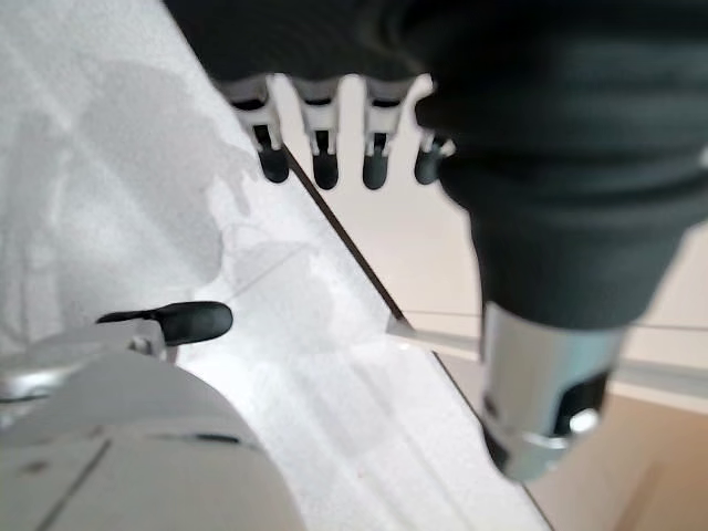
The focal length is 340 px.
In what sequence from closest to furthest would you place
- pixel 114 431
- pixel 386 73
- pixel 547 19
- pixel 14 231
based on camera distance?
pixel 547 19
pixel 386 73
pixel 114 431
pixel 14 231

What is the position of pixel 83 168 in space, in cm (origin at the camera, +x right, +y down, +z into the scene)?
(-46.8, -19.6, 58.4)

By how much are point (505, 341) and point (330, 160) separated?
0.144 meters

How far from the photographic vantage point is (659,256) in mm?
58

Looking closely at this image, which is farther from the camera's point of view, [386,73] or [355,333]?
[355,333]

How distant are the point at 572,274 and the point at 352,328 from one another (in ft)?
2.345

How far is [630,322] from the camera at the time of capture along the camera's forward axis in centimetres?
7.1

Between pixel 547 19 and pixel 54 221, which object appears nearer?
pixel 547 19

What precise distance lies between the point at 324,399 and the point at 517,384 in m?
0.690

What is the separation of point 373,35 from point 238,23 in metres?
0.027

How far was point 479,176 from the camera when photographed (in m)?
0.062

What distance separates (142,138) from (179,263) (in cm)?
23.0

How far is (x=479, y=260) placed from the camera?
0.247ft

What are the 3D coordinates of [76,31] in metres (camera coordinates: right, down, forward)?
(-0.488, -0.435, 0.585)

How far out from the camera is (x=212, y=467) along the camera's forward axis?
116mm

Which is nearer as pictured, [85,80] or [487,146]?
[487,146]

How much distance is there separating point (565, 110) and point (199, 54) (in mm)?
76

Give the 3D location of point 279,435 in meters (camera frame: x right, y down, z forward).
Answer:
(-0.163, 0.297, 0.687)

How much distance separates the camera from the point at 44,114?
56.5cm

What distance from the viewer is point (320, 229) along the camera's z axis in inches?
29.25

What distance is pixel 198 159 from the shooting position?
25.60 inches

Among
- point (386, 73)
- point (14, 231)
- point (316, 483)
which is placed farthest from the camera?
point (316, 483)

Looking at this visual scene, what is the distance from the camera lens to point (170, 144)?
24.96 inches
